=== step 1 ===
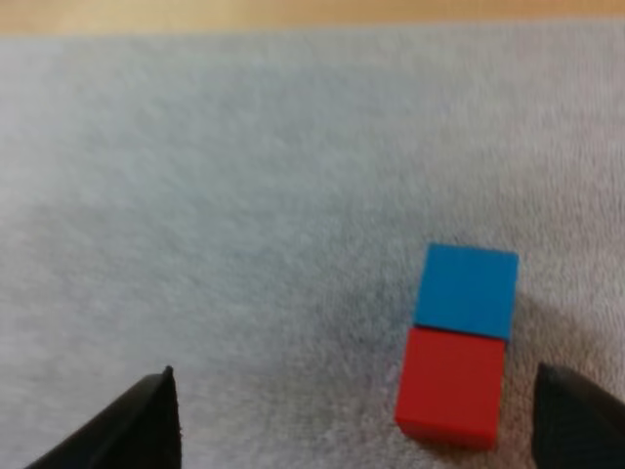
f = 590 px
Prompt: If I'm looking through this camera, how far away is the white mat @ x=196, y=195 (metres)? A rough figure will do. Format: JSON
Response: {"value_m": 0.36}

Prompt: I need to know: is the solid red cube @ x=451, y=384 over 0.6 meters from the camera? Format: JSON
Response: {"value": false}

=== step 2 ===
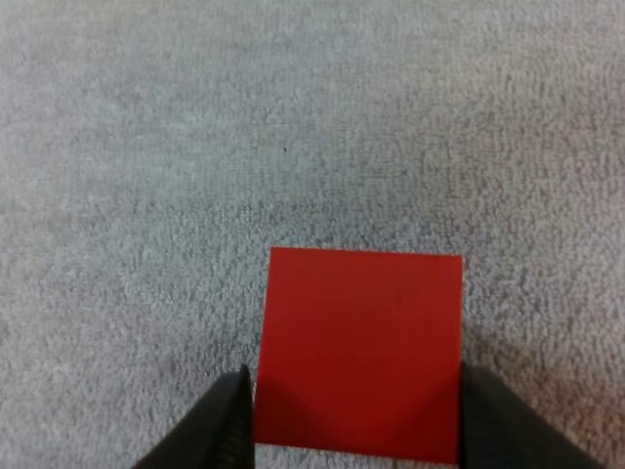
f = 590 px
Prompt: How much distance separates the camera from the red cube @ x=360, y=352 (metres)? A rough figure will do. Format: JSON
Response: {"value_m": 0.12}

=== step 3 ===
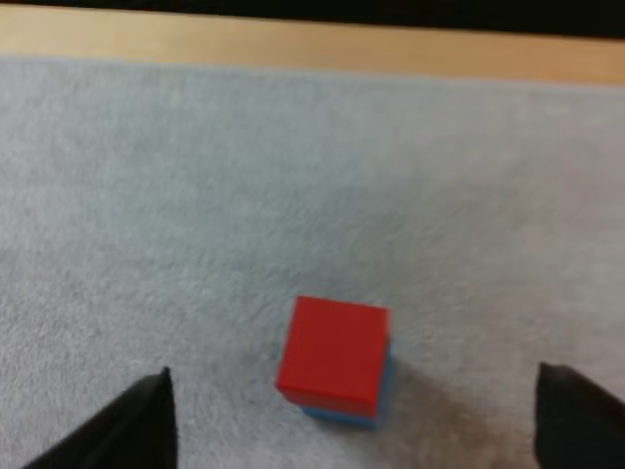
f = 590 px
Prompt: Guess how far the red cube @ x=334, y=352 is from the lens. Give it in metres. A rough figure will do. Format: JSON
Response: {"value_m": 0.24}

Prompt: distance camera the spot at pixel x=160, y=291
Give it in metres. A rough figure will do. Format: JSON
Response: {"value_m": 0.34}

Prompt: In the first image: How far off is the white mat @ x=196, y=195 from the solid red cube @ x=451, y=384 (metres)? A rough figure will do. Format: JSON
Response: {"value_m": 0.20}

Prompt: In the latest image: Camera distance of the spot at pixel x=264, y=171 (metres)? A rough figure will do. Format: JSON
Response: {"value_m": 0.37}

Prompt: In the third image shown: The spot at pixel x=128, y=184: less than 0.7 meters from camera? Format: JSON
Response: {"value": true}

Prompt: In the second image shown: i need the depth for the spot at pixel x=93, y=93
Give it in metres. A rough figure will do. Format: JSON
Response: {"value_m": 0.26}

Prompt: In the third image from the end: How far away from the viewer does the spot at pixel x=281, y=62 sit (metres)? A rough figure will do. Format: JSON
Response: {"value_m": 0.40}

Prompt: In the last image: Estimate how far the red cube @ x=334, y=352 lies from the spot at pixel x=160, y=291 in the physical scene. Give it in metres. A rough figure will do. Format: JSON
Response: {"value_m": 0.15}

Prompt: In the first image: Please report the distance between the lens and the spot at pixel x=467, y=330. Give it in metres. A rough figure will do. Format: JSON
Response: {"value_m": 0.25}

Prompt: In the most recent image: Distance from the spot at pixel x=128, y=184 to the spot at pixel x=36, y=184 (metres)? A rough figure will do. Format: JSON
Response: {"value_m": 0.06}

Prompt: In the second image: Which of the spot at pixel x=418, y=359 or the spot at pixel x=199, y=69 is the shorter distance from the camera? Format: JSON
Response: {"value": "spot at pixel x=418, y=359"}

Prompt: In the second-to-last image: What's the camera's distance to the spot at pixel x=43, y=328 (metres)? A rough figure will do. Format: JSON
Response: {"value_m": 0.23}

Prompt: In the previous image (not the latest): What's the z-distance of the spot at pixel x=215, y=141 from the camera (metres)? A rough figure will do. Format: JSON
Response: {"value_m": 0.23}

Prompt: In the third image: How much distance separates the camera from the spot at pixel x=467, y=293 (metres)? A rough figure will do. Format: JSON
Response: {"value_m": 0.32}

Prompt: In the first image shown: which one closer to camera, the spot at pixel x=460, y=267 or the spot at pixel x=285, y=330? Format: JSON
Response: {"value": "spot at pixel x=460, y=267"}

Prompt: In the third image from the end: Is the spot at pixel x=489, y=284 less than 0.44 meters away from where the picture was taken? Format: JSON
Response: {"value": true}

